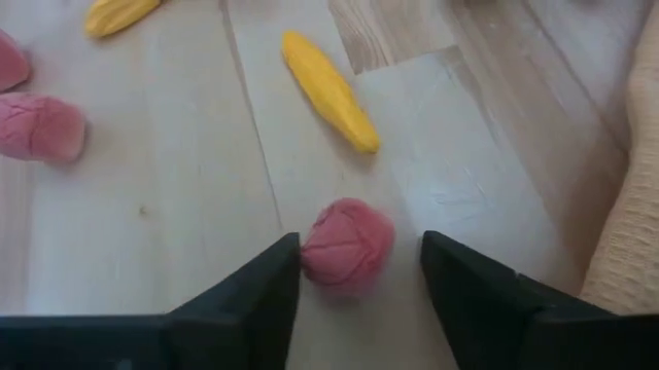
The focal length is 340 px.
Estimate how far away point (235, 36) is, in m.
0.148
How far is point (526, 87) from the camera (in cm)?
12.6
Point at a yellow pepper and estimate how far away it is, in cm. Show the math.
Location: (327, 90)
Opposite edges: (312, 104), (345, 82)
Span in pixels = √((345 - 312)² + (104 - 82)²) = 40 px
Physical span ≈ 1.5 cm
Distance = focal length × physical span / span in pixels = 340 × 1.5 / 40 = 12.8 cm
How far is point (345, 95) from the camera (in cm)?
12.2
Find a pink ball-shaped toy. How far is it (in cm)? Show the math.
Location: (346, 248)
Opposite edges: (325, 291), (368, 205)
Span in pixels = √((368 - 325)² + (291 - 205)²) = 96 px
Physical span ≈ 2.8 cm
Distance = focal length × physical span / span in pixels = 340 × 2.8 / 96 = 9.9 cm
